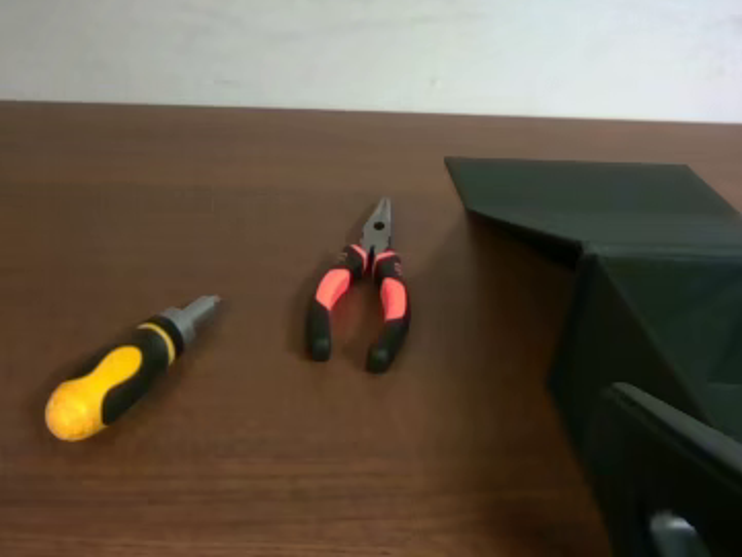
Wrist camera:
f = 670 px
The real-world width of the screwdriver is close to 2.3cm.
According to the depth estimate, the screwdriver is 28.1cm from the camera.
